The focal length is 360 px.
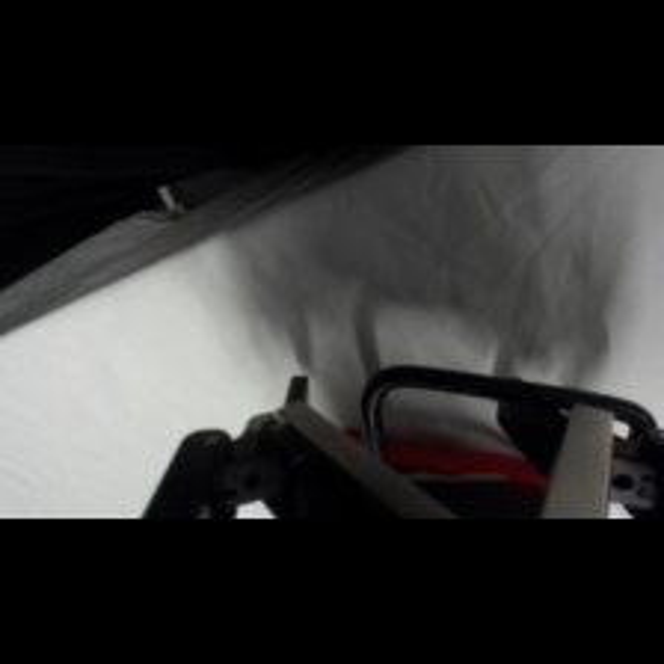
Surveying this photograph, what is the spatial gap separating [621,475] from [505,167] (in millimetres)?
102

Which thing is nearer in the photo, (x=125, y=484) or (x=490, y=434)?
(x=490, y=434)

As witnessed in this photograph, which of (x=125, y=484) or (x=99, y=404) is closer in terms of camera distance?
(x=99, y=404)

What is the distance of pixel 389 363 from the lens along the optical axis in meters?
0.164

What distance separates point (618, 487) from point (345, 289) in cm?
11.0

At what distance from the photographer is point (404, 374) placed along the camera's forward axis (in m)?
0.139

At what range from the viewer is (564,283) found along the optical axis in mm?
136

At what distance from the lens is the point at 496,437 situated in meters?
0.174

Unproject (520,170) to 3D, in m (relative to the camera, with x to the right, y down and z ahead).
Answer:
(0.063, -0.056, 0.121)

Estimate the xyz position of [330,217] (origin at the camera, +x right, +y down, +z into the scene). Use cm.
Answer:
(-0.1, -4.6, 13.8)

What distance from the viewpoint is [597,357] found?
5.82 inches

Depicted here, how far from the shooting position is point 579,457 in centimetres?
8.5

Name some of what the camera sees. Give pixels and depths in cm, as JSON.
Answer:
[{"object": "black loop handle", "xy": [490, 386], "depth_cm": 12.7}]

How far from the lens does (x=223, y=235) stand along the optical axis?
0.483 feet

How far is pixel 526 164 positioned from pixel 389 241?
0.168 feet

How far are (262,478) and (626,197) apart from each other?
0.148 meters

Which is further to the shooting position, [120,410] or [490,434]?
[120,410]

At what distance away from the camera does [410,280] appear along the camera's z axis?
14.4cm
